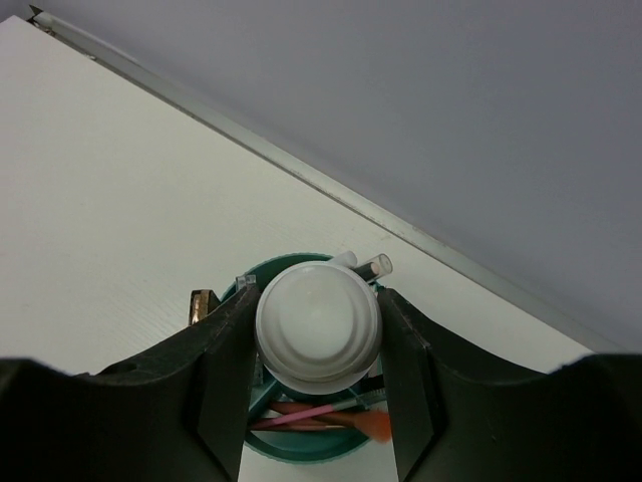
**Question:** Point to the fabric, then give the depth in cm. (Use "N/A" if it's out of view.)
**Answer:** N/A

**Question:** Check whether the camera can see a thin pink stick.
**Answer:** Yes.

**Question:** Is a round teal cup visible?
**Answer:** Yes.

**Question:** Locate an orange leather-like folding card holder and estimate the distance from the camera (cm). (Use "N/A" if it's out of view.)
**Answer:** N/A

